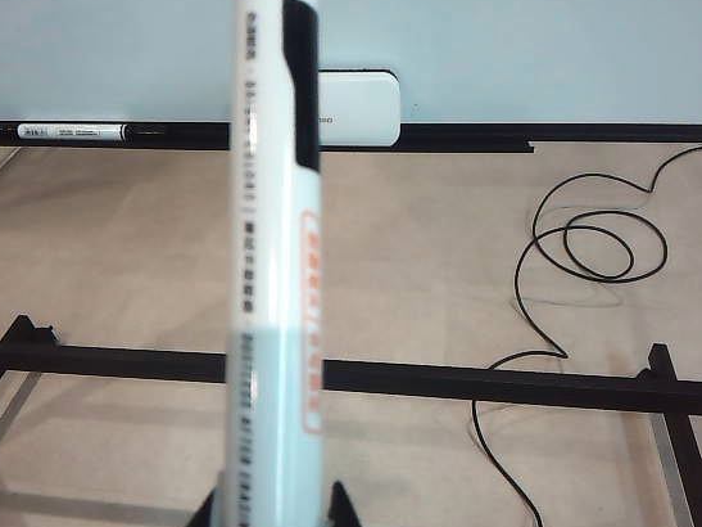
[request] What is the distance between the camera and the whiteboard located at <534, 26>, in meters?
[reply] approximately 0.433 m
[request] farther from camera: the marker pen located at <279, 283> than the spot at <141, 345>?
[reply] no
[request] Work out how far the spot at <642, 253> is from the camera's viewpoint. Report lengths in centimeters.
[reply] approximately 134.8 cm
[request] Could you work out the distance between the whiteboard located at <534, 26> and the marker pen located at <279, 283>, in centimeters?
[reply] approximately 41.7 cm
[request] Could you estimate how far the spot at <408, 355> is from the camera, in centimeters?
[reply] approximately 118.4 cm
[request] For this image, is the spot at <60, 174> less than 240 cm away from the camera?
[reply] yes
